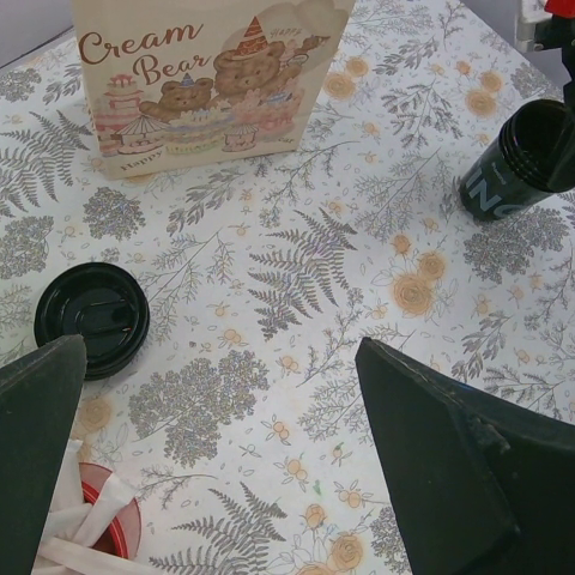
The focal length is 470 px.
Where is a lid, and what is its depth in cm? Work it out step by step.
Location: (95, 300)
Endpoints: (50, 285), (139, 348)
Size in pixels = sqrt((139 - 50)**2 + (348 - 285)**2) = 109 px
True size ~ 9.0 cm
Distance = focal length * true size / size in pixels = 470 * 9.0 / 109 = 38.8 cm
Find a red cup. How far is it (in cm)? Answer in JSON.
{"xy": [121, 538], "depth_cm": 25.9}
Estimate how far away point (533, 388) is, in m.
0.469
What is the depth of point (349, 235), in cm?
49.7
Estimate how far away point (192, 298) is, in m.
0.456
